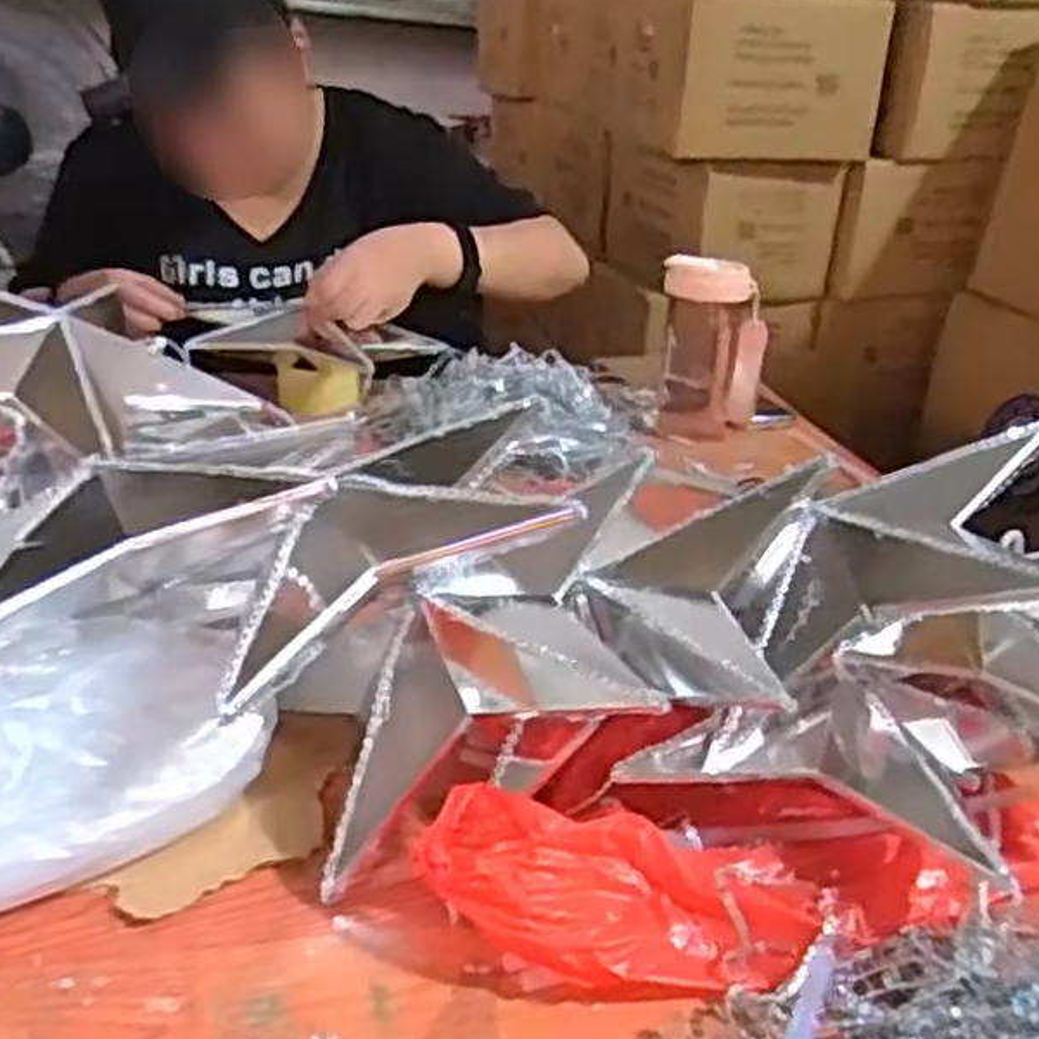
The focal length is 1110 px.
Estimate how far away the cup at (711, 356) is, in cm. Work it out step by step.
Edges: (717, 258), (709, 437)
Real size ~ 19.4 cm
Size in the image = sqrt((717 - 709)**2 + (437 - 258)**2) = 179 px
Depth = focal length * real size / size in the image = 1110 * 19.4 / 179 = 120.3 cm
